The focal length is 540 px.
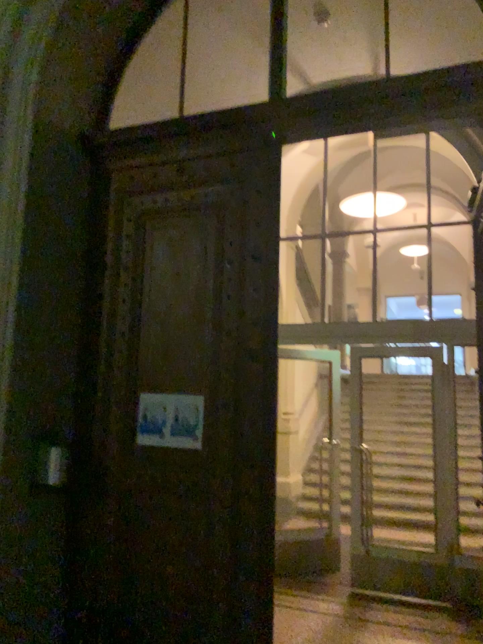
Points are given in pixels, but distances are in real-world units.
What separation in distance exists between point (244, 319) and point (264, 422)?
1.90 ft

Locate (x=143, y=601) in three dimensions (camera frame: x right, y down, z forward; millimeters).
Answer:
(-545, 1607, 3025)

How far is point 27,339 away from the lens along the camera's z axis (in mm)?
2932

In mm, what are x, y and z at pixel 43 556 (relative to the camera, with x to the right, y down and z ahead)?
(-1088, 1326, 2965)

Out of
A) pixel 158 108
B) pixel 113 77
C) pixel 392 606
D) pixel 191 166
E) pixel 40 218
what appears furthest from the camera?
pixel 392 606

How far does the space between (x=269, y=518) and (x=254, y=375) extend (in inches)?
29.6

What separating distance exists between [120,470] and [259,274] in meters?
1.42

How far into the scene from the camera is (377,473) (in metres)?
4.87

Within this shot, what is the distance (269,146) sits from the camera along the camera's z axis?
3090 millimetres

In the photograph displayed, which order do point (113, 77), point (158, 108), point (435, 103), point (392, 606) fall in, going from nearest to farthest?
1. point (435, 103)
2. point (113, 77)
3. point (158, 108)
4. point (392, 606)

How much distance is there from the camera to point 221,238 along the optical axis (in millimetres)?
3174

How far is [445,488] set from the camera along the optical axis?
4.62m

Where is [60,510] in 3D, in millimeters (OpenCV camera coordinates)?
(-1039, 1129, 3109)

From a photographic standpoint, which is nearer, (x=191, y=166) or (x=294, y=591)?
(x=191, y=166)

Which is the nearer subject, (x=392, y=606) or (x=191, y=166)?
(x=191, y=166)

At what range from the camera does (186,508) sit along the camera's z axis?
3.01m

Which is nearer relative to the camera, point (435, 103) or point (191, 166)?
point (435, 103)

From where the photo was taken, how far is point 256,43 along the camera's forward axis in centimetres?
451

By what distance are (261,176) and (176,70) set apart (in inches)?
62.1

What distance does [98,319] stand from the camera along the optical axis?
3.38m

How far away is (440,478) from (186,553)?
103 inches

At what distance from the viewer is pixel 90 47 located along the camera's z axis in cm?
335

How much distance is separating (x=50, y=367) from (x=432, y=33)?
12.4 feet
